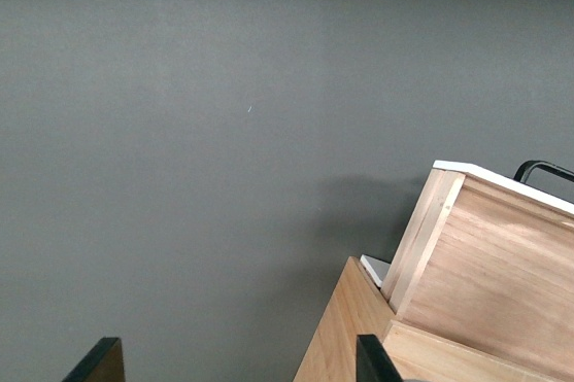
Operator: The handle — how far ahead of the fingertips along the approach axis?
Robot: ~26.6 cm
Operator: Aligning with the handle. Lateral correction? Vertical correction?
Robot: 28.8 cm to the right, 8.7 cm up
